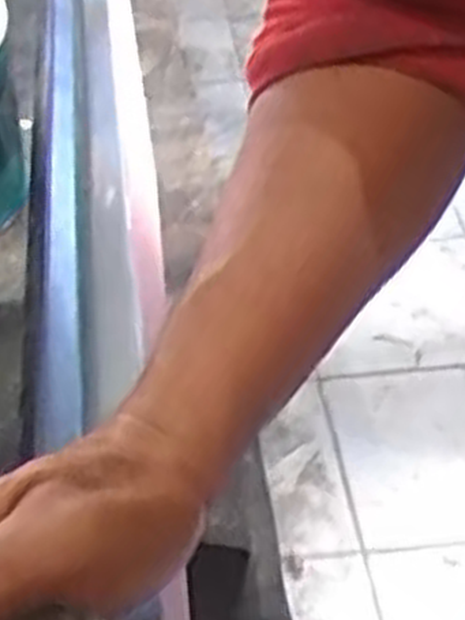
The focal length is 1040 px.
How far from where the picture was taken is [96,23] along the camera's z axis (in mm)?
725

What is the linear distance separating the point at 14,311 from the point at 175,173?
18.4 centimetres

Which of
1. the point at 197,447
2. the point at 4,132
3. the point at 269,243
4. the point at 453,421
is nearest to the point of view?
the point at 197,447

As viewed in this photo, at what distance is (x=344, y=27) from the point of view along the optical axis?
38.2 centimetres

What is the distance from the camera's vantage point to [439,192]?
398 millimetres

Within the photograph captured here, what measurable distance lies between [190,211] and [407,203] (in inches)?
15.47

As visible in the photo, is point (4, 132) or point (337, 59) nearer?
point (337, 59)

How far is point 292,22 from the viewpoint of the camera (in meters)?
0.395

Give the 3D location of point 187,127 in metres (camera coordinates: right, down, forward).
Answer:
(-0.038, -0.153, 0.863)

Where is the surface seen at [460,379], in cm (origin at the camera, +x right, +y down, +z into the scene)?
(32.8, 10.0, 153.5)

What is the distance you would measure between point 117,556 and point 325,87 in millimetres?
189

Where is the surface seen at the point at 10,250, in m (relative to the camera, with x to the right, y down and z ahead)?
(-0.160, -0.043, 0.736)

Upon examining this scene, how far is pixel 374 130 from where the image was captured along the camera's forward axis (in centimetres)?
37.6

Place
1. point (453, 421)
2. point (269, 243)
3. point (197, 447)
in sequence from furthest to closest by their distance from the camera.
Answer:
point (453, 421), point (269, 243), point (197, 447)

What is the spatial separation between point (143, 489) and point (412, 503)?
1148 millimetres

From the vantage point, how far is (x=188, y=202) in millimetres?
775

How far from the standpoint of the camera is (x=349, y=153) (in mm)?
373

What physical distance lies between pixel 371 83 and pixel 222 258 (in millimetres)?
85

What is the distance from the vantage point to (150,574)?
11.68 inches

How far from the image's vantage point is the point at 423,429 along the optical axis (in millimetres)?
1480

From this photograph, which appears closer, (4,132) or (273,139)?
(273,139)

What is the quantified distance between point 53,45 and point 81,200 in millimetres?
167

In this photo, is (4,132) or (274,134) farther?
(4,132)
